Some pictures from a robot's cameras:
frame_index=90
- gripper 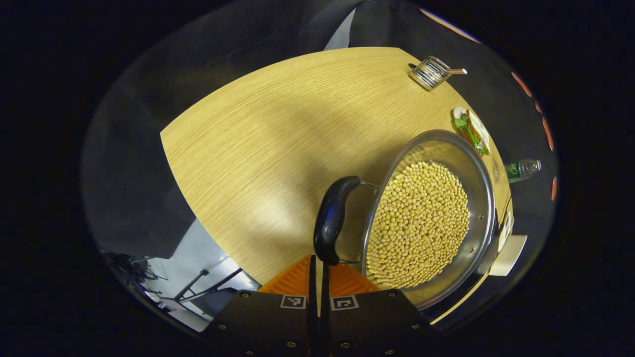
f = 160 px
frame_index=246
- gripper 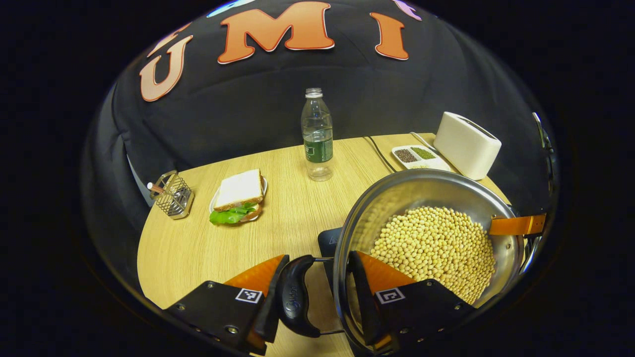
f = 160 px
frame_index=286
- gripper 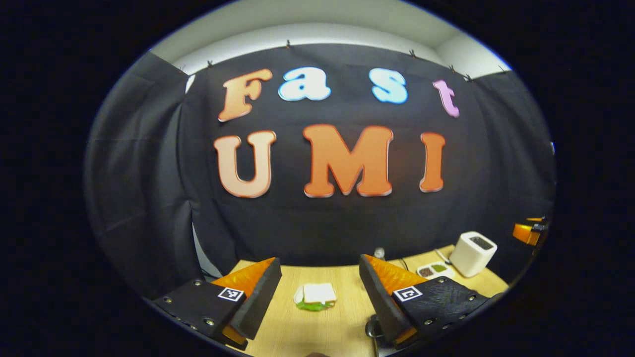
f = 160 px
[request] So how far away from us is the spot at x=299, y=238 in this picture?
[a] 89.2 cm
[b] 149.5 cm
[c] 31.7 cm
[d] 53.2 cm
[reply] d
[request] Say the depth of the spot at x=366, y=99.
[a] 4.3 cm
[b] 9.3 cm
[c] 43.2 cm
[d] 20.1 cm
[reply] c
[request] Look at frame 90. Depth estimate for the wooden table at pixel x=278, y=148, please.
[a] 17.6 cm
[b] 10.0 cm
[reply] a
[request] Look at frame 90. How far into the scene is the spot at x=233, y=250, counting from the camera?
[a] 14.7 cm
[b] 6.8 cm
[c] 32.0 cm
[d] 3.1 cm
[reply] a
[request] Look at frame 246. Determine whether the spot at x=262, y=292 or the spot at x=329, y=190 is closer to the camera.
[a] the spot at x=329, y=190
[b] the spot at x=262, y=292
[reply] b
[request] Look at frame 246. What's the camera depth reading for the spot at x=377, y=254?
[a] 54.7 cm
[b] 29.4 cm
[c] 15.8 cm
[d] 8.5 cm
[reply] c
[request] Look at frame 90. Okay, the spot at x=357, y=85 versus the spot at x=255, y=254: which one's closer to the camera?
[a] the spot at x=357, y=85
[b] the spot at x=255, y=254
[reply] b
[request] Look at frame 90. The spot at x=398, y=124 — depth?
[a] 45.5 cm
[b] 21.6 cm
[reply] b
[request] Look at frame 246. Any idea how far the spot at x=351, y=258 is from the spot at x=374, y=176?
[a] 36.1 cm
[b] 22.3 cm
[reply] b
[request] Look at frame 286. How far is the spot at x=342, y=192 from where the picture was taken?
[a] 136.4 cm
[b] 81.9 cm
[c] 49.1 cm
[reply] c
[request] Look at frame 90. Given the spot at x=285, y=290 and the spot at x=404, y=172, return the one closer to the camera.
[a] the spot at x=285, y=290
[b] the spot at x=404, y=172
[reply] a
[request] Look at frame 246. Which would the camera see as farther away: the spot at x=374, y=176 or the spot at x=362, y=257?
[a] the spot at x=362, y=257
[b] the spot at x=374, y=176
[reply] b
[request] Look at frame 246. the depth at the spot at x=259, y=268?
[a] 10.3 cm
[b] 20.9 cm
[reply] a
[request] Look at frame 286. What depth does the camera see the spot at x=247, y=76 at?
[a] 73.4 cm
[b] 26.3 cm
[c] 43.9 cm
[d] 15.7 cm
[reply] c
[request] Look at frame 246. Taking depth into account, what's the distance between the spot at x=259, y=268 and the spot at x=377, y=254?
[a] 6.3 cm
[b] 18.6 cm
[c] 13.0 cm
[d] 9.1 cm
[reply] c
